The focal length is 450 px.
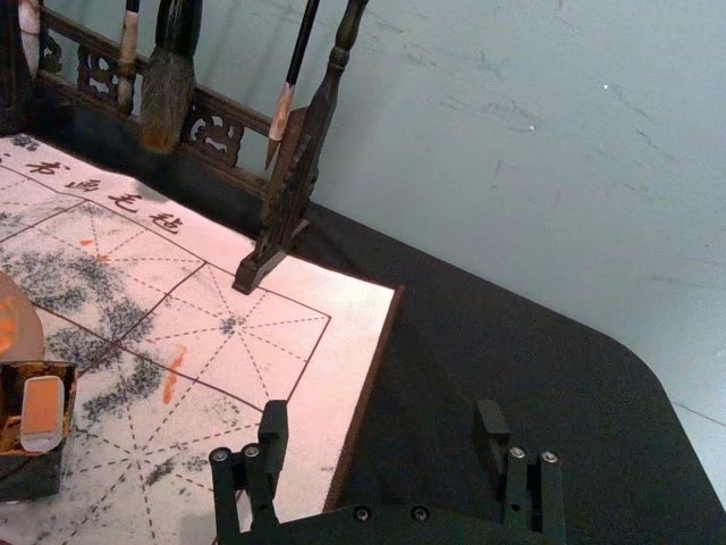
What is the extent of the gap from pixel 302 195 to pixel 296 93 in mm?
144

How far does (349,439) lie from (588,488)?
16.5 cm

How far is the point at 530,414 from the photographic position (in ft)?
1.056

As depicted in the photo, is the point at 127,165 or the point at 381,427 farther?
the point at 127,165

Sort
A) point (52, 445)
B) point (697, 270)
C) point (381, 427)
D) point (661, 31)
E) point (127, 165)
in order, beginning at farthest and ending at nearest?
point (697, 270) > point (127, 165) > point (661, 31) > point (381, 427) > point (52, 445)

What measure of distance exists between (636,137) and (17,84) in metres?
0.505

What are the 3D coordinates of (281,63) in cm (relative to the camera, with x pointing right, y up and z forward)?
(-7.2, 19.4, 41.1)

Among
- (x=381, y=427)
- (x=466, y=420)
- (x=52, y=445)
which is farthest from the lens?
(x=466, y=420)

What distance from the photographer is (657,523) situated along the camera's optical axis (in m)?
0.286

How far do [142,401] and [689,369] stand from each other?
0.519 m

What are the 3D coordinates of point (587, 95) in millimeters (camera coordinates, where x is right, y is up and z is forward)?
(189, 147, 370)

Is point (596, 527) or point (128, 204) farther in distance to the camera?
point (128, 204)

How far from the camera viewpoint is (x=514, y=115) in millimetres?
389

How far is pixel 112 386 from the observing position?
0.227 m

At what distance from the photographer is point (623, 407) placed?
1.216 feet

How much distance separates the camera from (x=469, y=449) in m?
0.277

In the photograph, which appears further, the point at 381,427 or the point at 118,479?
the point at 381,427

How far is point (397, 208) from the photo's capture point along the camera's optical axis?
45.0 centimetres

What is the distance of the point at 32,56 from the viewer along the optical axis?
32.9 cm

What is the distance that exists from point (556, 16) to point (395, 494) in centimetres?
36.5

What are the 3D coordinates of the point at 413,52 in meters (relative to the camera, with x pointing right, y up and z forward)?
(0.046, 0.190, 0.384)

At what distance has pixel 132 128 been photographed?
0.339 m

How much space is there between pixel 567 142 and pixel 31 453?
41.9 centimetres
